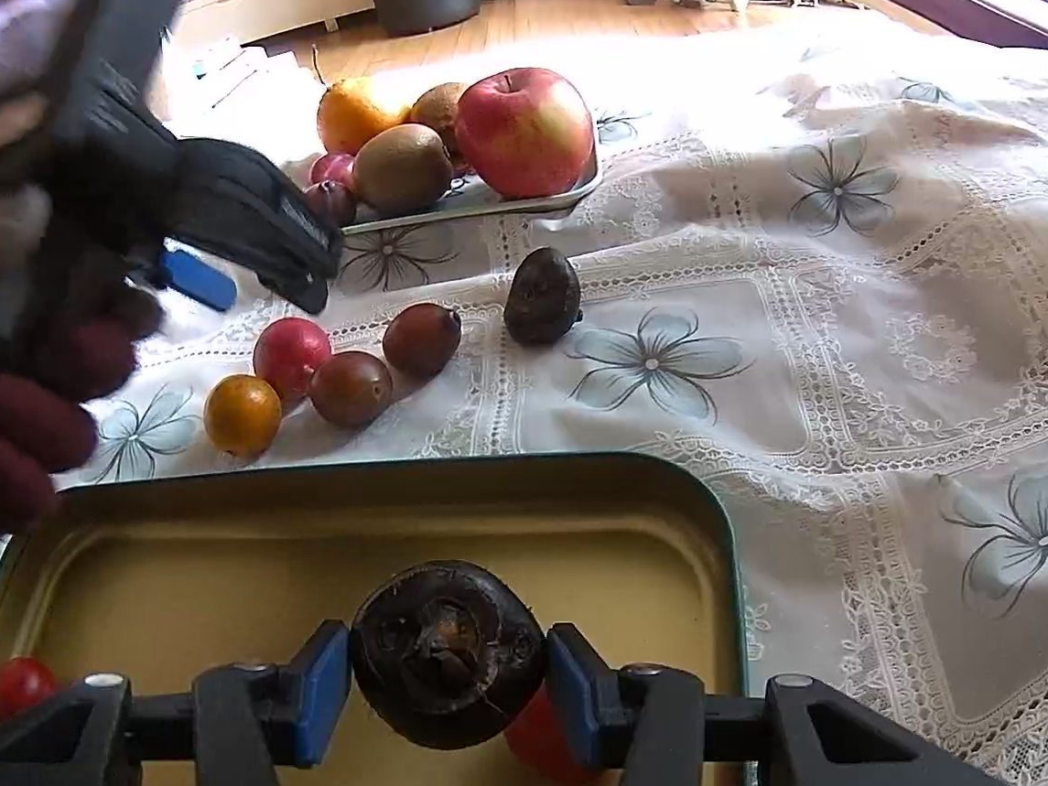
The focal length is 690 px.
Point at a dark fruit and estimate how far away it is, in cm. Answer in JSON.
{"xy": [448, 662], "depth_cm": 12.0}
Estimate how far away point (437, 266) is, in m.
0.37
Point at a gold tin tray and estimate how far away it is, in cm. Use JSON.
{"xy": [168, 579], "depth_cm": 27.7}
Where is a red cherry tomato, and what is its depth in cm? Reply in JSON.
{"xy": [21, 682], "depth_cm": 23.4}
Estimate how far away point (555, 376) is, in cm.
29.2
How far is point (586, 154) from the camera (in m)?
0.34
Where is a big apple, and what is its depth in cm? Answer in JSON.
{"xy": [524, 129], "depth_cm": 31.5}
